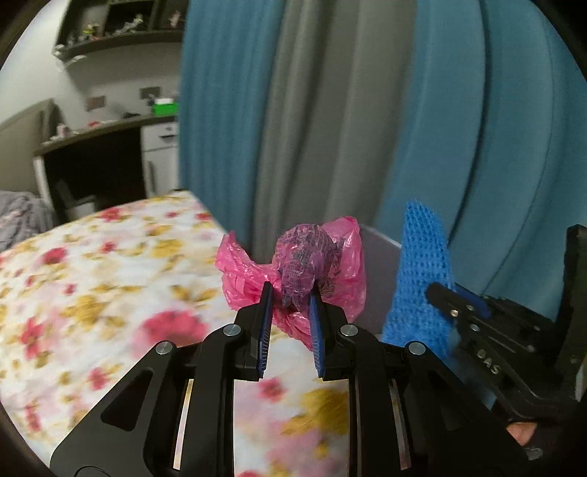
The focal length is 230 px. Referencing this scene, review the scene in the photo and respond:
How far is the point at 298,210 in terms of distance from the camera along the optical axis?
1.678ft

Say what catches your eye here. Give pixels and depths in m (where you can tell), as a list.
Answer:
- dark desk (92,165)
- crumpled pink plastic bag (312,264): 0.114 m
- blue sleeve (422,272): 0.171 m
- floral sheet (92,294)

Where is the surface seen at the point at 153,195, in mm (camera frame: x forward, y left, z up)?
(1175, 841, 238)

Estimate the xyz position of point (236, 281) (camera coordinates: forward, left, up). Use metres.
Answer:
(0.133, 0.033, -0.030)

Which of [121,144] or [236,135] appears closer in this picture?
[236,135]

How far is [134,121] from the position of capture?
2.897 feet

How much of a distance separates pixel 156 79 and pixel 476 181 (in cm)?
196.2

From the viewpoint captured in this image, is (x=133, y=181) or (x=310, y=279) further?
(x=133, y=181)

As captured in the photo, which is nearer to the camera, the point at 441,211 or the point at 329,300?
the point at 329,300

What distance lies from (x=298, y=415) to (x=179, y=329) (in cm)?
17.4

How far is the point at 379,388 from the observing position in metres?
0.05

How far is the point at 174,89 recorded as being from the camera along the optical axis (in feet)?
4.36

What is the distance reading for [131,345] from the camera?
197 millimetres

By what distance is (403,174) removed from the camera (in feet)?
1.18

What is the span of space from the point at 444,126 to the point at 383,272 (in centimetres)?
31.3

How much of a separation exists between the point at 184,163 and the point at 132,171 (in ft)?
1.27

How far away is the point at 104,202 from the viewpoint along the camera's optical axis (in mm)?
1088

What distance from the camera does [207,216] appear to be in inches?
18.44
